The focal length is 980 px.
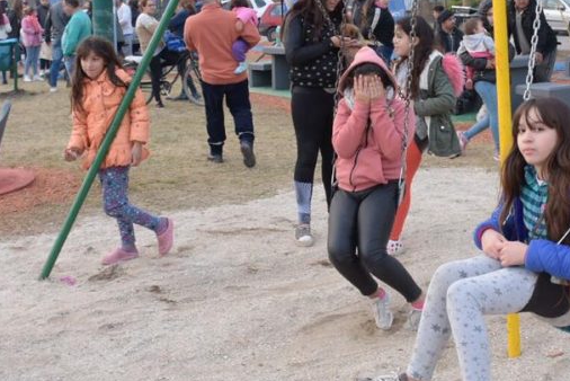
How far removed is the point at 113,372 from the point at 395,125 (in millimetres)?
1736

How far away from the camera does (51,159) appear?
35.6 ft

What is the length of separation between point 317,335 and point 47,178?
5.40m

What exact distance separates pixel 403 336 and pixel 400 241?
1.67 metres

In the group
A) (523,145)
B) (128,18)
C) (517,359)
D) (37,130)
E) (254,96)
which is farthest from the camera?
(128,18)

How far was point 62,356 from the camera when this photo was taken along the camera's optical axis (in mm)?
4925

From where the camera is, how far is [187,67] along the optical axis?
15.5 m

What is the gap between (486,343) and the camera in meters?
3.13

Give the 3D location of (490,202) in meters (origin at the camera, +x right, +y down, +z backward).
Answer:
(1.64, 0.10, -7.74)

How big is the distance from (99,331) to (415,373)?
2.31 metres

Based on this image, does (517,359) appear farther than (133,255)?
No

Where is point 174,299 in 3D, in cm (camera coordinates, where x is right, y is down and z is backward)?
(-62, 61, -569)

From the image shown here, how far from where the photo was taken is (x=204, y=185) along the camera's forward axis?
355 inches

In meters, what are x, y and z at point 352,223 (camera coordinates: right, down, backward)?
(0.31, 0.16, -4.60)

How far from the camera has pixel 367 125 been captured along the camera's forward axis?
4640mm

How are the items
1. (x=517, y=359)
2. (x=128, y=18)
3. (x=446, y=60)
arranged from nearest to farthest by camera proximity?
1. (x=517, y=359)
2. (x=446, y=60)
3. (x=128, y=18)

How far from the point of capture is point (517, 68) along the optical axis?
39.4 feet

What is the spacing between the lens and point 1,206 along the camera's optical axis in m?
8.55

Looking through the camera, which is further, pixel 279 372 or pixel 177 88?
pixel 177 88

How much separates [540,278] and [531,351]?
4.88 feet

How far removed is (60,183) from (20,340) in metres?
4.44

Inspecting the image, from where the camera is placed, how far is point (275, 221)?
7.45m

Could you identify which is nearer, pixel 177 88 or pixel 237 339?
pixel 237 339
